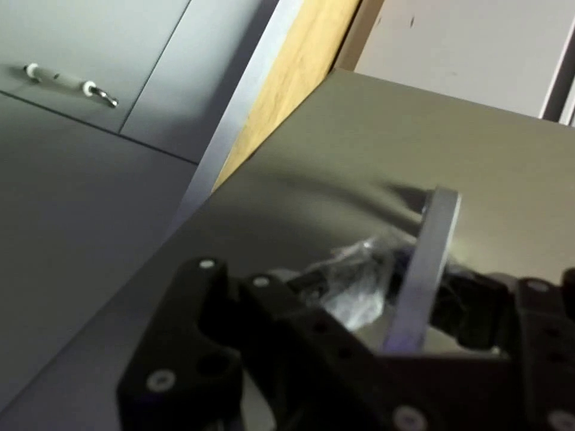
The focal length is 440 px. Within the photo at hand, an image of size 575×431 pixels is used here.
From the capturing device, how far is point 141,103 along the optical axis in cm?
53.4

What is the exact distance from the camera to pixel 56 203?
1.653 ft

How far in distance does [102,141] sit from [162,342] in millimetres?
484

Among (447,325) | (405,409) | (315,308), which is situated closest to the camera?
(405,409)

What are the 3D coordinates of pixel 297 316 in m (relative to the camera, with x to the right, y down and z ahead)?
(0.002, 0.022, 0.097)

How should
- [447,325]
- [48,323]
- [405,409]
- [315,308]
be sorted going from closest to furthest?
1. [405,409]
2. [315,308]
3. [447,325]
4. [48,323]

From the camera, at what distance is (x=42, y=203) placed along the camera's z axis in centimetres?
50.4

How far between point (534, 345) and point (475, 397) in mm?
17

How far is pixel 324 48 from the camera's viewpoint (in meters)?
0.637

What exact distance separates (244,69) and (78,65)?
0.686 feet

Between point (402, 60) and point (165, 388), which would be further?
point (402, 60)

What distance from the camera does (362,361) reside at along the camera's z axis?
81 millimetres

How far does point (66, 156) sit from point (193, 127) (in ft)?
0.501

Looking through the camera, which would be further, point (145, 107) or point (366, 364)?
point (145, 107)

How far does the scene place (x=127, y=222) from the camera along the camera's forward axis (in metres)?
0.495

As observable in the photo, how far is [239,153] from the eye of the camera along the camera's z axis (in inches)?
19.60

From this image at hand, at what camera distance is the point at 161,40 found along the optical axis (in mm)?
545

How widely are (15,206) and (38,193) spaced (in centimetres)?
3.0

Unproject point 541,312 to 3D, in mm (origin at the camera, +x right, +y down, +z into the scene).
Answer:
(59, 23, 102)

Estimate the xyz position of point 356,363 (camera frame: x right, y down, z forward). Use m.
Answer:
(0.013, 0.027, 0.081)

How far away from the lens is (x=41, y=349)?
464mm

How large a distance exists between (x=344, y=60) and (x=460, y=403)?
68.2 centimetres
